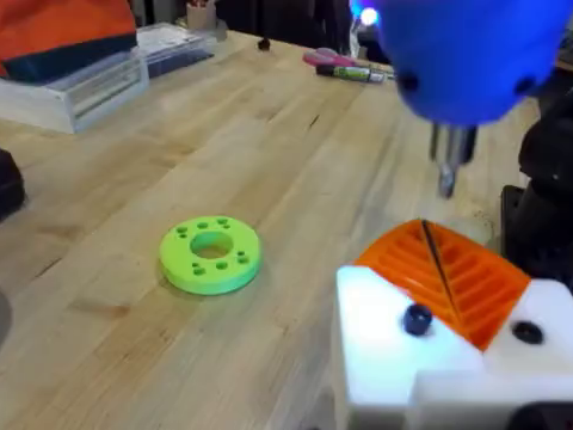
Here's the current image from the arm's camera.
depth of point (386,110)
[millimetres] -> 716 mm
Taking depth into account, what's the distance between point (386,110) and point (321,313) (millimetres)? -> 457 mm
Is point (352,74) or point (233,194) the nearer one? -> Point (233,194)
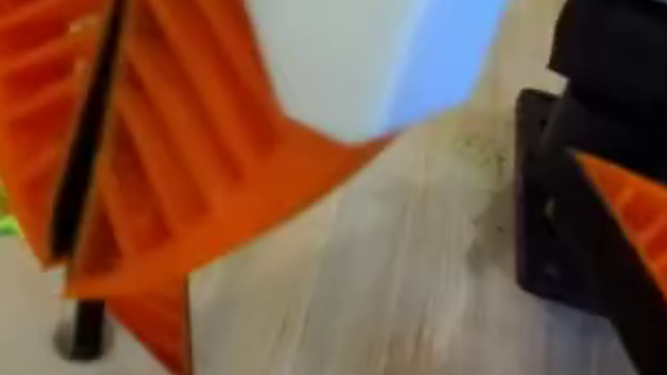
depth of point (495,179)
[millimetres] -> 506 mm
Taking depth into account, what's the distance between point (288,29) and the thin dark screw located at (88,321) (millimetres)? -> 67 mm
